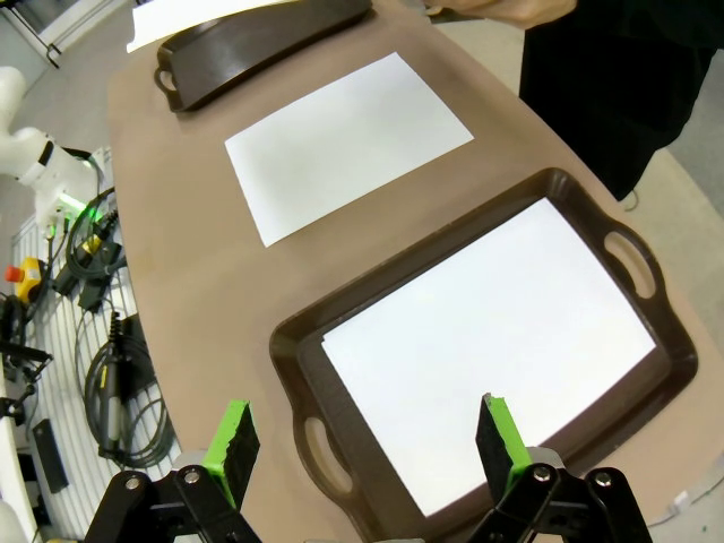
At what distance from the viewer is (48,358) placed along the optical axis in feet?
1.991

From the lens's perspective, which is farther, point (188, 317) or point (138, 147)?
point (138, 147)

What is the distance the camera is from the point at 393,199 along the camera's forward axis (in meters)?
0.480

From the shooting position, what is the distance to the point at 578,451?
0.342 meters

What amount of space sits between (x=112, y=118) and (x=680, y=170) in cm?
187.5

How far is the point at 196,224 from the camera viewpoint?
53.0 cm

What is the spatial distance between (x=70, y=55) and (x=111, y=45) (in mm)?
790

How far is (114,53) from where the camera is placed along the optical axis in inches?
100.01

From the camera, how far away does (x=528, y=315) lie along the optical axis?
0.397 m

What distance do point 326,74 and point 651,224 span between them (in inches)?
49.89

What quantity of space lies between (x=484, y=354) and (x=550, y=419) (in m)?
0.095

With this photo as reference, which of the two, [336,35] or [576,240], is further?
[336,35]

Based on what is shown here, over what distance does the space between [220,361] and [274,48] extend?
1.753 ft

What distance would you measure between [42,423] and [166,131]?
25.69 inches

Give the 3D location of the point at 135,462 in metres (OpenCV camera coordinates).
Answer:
(-0.391, 0.305, 0.575)

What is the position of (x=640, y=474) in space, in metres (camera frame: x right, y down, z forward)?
(0.285, 0.197, 0.319)

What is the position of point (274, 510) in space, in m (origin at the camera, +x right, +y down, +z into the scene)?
(-0.097, 0.245, 0.387)

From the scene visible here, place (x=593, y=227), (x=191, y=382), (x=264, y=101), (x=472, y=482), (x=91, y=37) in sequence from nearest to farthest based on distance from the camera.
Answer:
(x=472, y=482)
(x=593, y=227)
(x=191, y=382)
(x=264, y=101)
(x=91, y=37)

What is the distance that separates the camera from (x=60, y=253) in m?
0.740

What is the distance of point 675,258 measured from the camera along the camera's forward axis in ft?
3.772

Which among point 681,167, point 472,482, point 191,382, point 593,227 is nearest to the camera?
point 472,482

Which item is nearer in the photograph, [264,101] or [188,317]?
[188,317]

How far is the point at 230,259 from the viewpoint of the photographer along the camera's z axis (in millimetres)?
499
